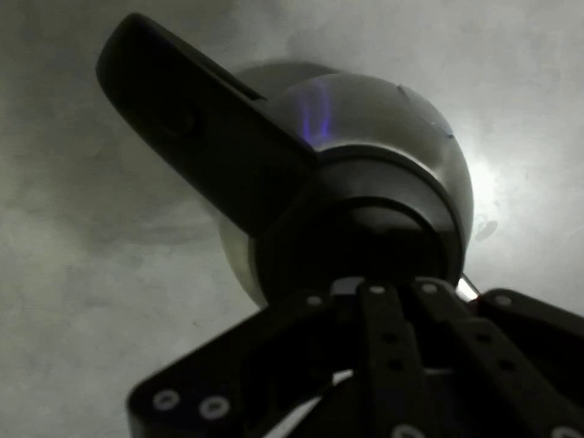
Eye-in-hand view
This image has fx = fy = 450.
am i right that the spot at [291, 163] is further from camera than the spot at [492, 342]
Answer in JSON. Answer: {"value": true}
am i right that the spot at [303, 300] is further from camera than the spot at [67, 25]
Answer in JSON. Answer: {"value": false}
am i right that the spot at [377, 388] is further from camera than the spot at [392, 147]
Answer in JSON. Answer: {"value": false}
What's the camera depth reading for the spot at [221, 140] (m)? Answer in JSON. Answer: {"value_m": 0.171}
